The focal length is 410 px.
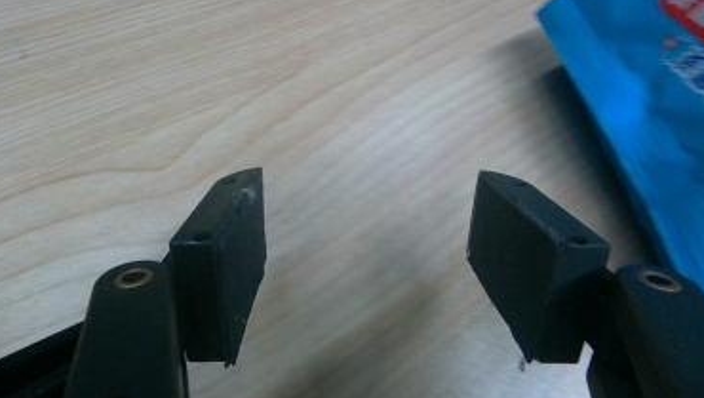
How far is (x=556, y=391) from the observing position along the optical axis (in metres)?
0.109

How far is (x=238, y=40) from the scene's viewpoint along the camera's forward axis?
156 millimetres

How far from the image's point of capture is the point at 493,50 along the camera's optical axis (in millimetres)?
167

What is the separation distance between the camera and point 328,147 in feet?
0.448

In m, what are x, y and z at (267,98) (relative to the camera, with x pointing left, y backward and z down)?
(0.030, -0.144, -0.036)

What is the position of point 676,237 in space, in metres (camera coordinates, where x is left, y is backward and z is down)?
(-0.094, -0.125, 0.011)

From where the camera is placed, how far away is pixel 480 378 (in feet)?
0.355

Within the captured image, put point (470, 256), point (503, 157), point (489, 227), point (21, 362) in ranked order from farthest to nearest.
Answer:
point (503, 157) > point (470, 256) > point (489, 227) > point (21, 362)

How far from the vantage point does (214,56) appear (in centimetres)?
15.1

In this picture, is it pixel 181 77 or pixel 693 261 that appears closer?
pixel 693 261

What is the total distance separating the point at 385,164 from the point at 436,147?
20 millimetres

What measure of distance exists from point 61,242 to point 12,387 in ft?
0.213

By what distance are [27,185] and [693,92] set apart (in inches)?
8.01

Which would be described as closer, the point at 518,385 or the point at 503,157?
the point at 518,385

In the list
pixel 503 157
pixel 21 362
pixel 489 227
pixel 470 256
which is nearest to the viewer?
pixel 21 362

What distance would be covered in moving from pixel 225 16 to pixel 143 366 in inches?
5.82

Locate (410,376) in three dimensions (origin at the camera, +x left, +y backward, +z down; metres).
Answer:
(-0.015, -0.107, 0.045)

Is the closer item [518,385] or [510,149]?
[518,385]

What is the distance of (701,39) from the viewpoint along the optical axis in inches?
4.95

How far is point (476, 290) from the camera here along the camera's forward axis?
11.9cm

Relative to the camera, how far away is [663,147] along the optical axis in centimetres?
13.2

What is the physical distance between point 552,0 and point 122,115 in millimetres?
158

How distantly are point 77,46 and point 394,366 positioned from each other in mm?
156
